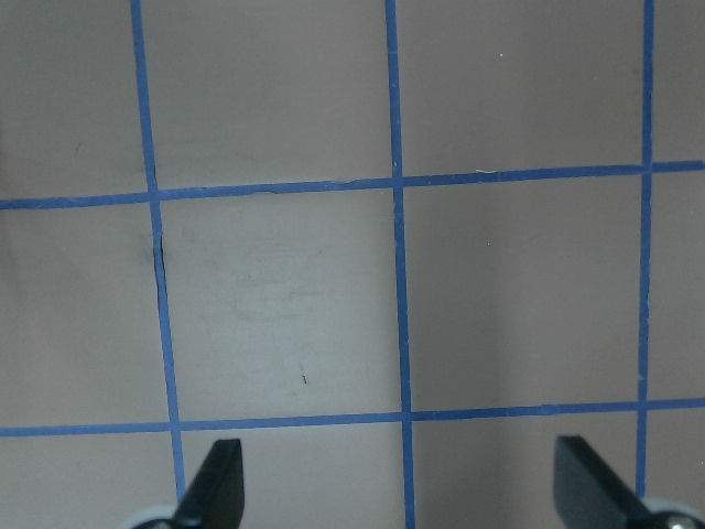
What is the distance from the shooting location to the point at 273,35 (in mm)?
482

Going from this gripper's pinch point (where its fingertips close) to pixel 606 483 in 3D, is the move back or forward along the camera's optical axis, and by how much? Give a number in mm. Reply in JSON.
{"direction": "back", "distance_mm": 42}

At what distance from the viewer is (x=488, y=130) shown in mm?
488

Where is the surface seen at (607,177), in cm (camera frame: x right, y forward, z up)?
(24.2, 49.1, 8.3)

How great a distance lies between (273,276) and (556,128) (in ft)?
1.015

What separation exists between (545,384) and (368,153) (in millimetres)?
292

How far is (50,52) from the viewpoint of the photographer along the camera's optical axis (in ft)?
1.599

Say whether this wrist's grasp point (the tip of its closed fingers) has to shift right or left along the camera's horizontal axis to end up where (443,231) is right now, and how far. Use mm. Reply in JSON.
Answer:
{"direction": "right", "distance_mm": 73}

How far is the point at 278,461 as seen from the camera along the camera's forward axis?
531 mm

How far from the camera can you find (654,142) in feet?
1.597

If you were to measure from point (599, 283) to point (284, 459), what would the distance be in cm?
36.6

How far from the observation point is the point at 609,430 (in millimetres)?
520

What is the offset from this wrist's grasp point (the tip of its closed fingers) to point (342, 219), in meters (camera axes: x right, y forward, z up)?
(-0.027, 0.340, 0.101)

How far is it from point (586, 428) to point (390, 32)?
43.8 cm

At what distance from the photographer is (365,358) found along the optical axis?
51.6cm

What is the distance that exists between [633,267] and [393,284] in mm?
237

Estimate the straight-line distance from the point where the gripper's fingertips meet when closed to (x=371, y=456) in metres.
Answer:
0.394

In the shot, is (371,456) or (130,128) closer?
(130,128)

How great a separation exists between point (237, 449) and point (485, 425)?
42.9 cm

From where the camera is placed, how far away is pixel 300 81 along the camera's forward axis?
1.595 feet

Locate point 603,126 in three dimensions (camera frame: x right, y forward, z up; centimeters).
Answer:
(23.5, 48.6, 13.1)

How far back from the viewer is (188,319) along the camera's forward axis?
515 mm

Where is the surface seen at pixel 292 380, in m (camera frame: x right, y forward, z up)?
(-0.066, 0.520, -0.120)
